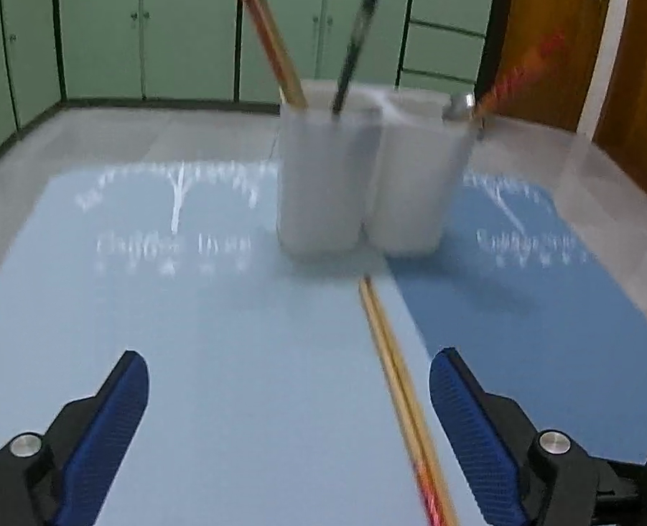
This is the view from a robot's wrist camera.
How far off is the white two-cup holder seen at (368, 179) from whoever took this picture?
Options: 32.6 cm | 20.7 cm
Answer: 32.6 cm
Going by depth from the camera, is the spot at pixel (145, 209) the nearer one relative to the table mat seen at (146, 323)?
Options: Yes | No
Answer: No
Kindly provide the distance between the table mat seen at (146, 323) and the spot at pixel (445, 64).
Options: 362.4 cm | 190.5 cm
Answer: 190.5 cm
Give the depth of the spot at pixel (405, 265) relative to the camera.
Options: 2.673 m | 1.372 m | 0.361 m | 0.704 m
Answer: 0.361 m
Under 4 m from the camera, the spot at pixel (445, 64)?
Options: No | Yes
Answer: Yes
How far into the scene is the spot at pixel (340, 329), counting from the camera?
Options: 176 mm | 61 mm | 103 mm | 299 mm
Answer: 299 mm
